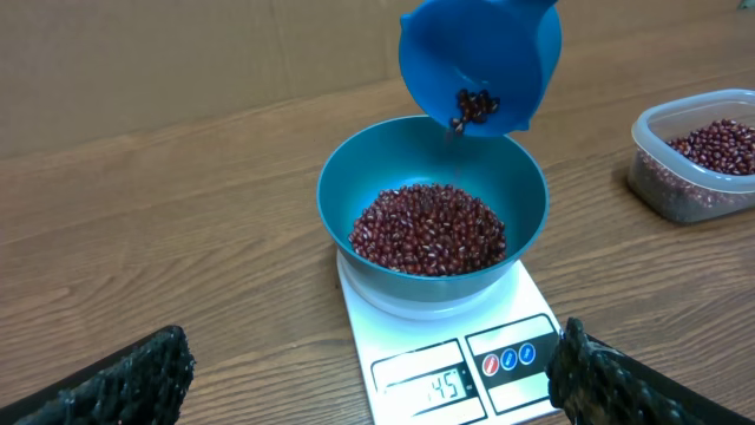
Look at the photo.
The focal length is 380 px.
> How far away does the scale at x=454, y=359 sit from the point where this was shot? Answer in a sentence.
I'd estimate 279 millimeters.
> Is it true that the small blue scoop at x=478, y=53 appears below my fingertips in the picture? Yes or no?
No.
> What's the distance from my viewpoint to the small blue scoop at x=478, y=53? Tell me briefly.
Estimated at 213 millimeters.
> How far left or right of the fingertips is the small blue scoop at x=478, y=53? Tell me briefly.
For the small blue scoop at x=478, y=53: 56 millimeters right.
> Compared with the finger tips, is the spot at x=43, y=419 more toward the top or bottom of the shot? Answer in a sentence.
The spot at x=43, y=419 is closer to the bottom edge than the finger tips.
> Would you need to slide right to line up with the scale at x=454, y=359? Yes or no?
yes
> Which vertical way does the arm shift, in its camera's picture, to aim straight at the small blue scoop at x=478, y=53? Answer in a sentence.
It's up.
